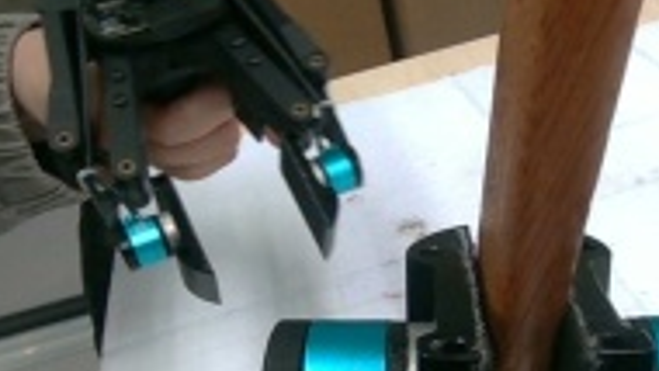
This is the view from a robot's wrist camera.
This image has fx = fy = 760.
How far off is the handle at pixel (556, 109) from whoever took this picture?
It's roughly 7.1 centimetres from the lens.
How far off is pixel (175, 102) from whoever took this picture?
It's roughly 31.0 centimetres from the lens.
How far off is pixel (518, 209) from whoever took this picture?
It's roughly 7.8 centimetres from the lens.
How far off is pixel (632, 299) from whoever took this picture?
It's roughly 32.1 centimetres from the lens.
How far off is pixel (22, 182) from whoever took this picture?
It's roughly 35.9 centimetres from the lens.
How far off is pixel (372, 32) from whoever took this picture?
It's roughly 204.0 centimetres from the lens.
